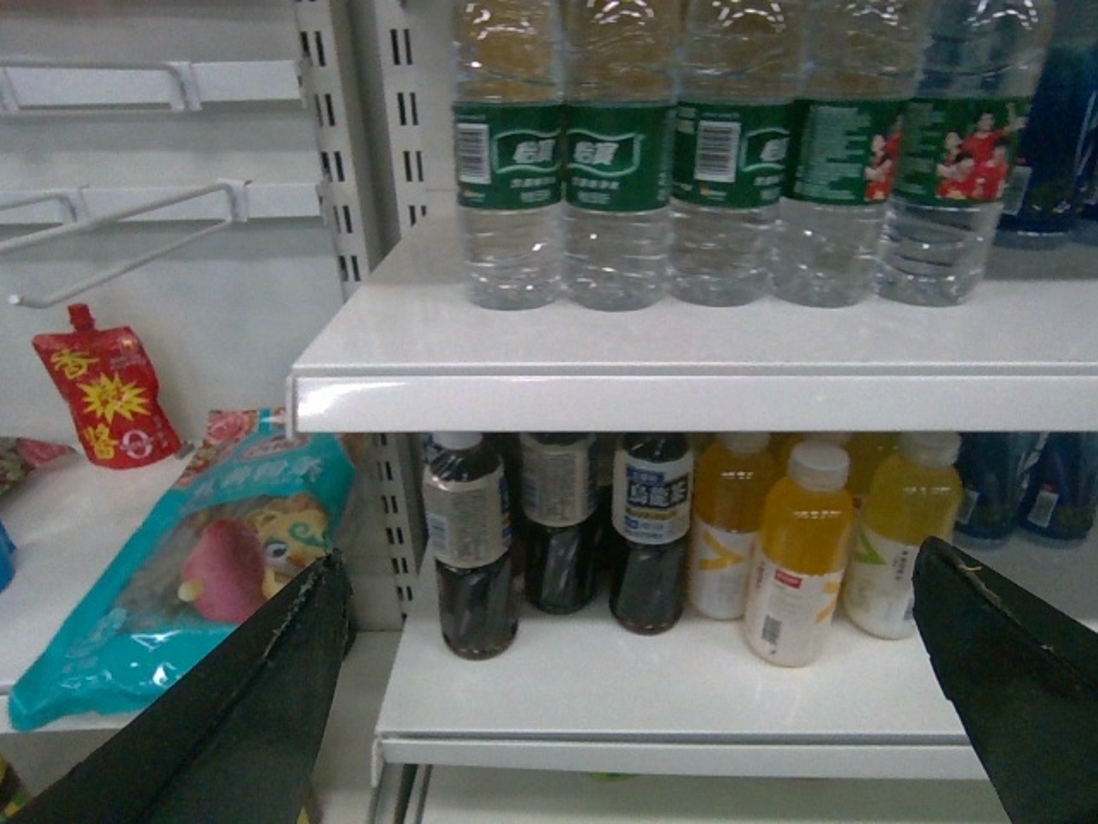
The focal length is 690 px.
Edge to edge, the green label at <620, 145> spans 0.057 m.
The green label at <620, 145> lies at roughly 0.371 m from the camera.
